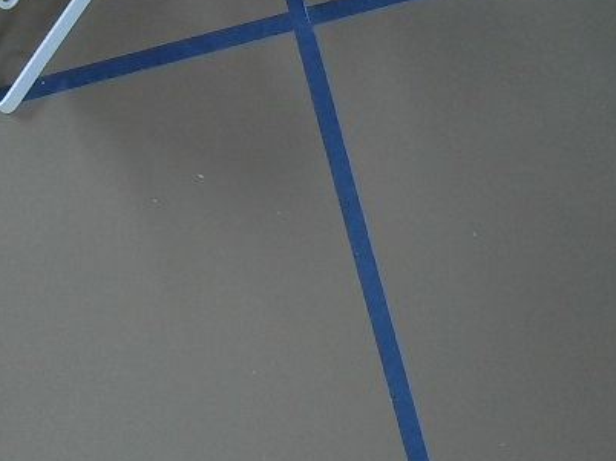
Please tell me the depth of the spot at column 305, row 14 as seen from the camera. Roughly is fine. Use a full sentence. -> Measured from the camera, the spot at column 305, row 14 is 14 inches away.
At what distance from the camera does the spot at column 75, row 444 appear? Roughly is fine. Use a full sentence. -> In this image, the depth of the spot at column 75, row 444 is roughly 13 inches.
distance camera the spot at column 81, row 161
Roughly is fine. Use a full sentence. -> The distance between the lens and the spot at column 81, row 161 is 14 inches.
